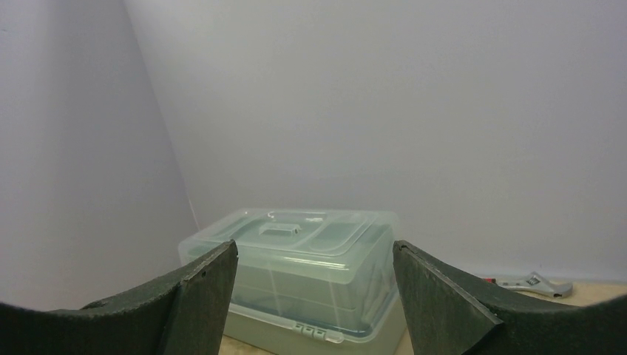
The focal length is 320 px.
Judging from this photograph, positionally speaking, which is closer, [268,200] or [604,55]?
[604,55]

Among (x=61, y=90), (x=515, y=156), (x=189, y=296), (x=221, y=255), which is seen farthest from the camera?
(x=61, y=90)

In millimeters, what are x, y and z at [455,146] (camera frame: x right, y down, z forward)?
(268, -70, 631)

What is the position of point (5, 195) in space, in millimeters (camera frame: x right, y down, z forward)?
(-613, 27, 619)

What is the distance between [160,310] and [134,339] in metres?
0.01

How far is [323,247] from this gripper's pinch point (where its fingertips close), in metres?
0.34

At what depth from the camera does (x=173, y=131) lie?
935 mm

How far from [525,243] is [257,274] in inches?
20.72

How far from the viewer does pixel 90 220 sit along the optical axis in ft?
2.46

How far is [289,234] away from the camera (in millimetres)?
562

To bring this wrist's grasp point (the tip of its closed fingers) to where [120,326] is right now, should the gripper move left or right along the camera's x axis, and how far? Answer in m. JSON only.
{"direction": "left", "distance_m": 0.035}

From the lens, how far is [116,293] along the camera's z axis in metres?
0.78

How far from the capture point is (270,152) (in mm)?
817

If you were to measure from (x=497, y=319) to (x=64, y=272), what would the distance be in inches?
34.80

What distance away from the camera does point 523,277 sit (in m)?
0.62

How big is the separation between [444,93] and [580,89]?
0.21m

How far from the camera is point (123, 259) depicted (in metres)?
0.81

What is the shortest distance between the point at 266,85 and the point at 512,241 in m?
0.64

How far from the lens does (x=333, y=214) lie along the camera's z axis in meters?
0.60

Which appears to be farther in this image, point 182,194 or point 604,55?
point 182,194

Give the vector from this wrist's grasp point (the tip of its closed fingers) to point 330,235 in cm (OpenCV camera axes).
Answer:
(2.0, 6.0, 36.7)

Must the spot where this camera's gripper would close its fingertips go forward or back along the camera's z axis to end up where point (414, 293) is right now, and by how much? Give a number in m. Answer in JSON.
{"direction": "back", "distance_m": 0.034}

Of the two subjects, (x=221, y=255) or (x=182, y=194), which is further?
(x=182, y=194)

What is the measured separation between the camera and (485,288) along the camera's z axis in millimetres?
83

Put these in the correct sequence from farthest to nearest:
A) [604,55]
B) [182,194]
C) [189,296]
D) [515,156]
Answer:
[182,194], [515,156], [604,55], [189,296]

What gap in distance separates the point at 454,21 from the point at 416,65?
9.5cm

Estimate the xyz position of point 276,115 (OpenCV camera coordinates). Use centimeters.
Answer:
(-10.3, -15.9, 77.4)
